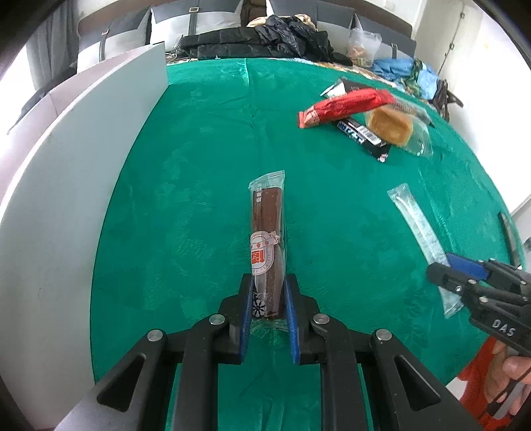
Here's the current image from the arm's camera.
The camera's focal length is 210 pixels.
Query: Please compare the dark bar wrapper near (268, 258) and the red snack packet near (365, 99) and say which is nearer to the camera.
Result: the dark bar wrapper
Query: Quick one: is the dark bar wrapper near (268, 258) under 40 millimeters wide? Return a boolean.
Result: true
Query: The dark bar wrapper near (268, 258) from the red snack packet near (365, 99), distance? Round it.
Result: 9 inches
